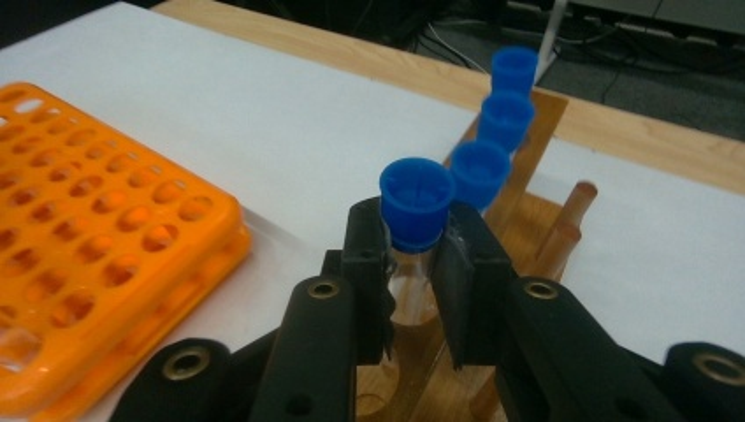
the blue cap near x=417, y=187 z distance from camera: 0.08 m
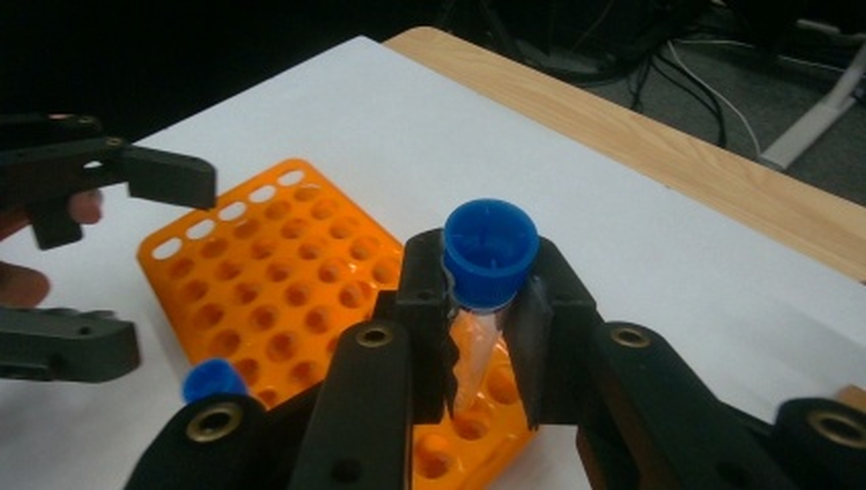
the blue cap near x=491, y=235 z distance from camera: 0.09 m
